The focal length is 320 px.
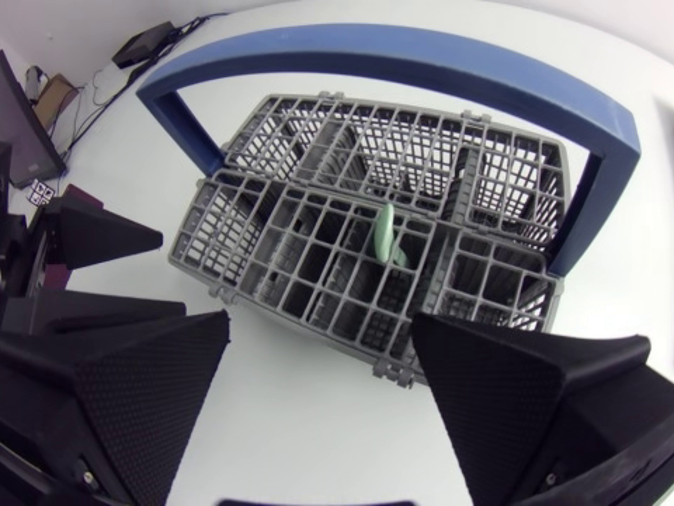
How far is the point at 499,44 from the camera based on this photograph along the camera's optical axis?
0.341 metres

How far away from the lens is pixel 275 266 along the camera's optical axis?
16.8 centimetres

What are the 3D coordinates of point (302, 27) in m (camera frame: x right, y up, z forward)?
(-0.010, 0.068, 0.078)

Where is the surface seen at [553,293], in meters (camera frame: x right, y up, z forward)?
(0.098, -0.019, 0.120)

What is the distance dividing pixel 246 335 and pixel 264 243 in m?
0.145

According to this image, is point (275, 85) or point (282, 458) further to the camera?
point (275, 85)

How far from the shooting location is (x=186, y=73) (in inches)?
3.93

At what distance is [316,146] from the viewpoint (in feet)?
0.629

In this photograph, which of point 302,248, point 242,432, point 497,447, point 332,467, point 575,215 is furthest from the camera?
point 242,432

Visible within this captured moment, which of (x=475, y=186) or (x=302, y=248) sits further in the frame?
(x=302, y=248)

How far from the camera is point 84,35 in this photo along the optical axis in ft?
2.578

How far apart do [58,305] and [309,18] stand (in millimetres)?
611

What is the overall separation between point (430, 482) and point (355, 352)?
0.164 m

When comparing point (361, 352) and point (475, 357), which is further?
point (361, 352)

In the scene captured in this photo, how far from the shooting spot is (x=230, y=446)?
24.9 cm

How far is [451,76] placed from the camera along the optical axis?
2.46 inches

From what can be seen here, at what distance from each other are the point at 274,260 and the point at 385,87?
29.8 centimetres

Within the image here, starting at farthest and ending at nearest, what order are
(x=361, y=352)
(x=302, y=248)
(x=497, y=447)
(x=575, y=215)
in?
1. (x=302, y=248)
2. (x=361, y=352)
3. (x=575, y=215)
4. (x=497, y=447)

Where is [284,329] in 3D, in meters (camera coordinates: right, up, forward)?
(-0.047, -0.069, 0.279)

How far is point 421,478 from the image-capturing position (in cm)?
20.1

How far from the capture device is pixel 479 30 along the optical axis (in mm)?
361

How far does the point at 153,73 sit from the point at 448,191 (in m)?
0.163

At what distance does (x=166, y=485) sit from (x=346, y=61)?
0.417 ft
